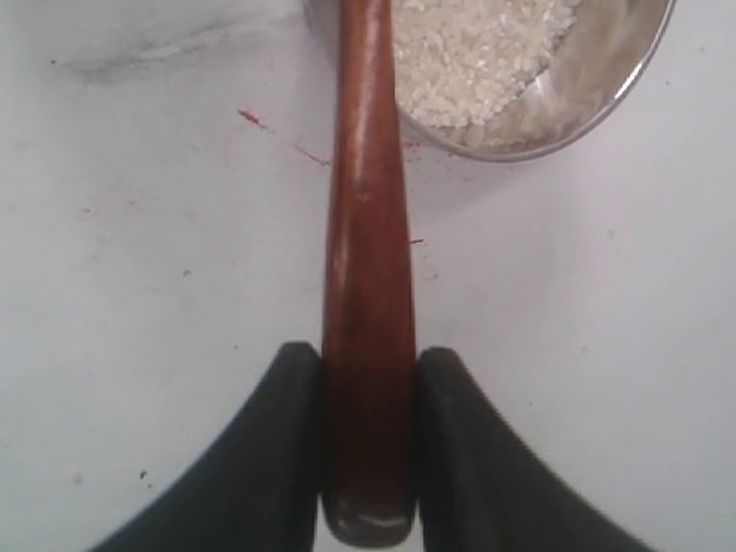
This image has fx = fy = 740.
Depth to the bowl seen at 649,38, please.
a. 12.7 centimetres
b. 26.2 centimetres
b
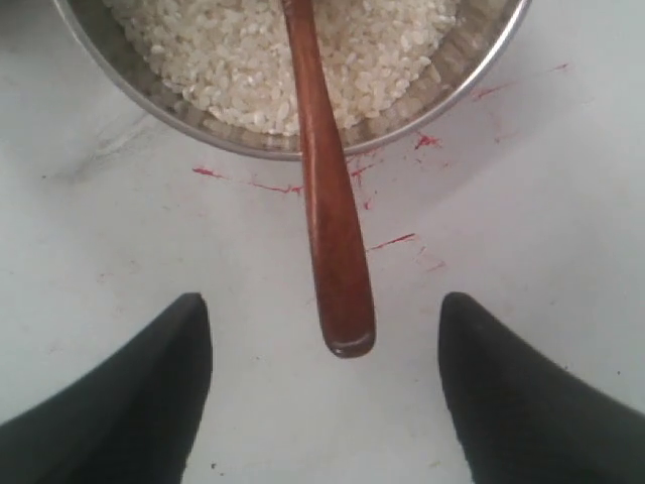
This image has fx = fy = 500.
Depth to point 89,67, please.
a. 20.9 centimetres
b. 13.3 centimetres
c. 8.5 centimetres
a
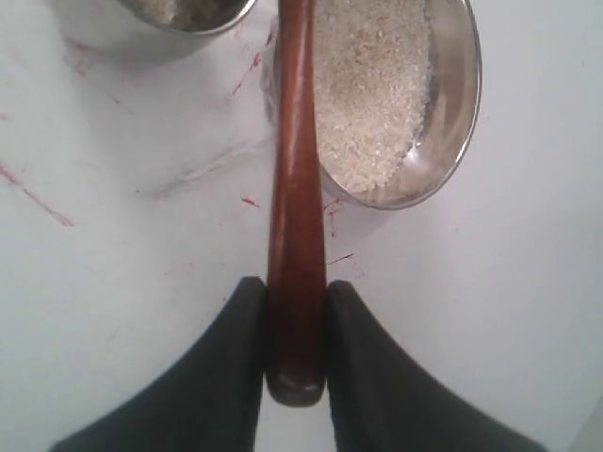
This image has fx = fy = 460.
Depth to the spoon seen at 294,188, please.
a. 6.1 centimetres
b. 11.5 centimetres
b
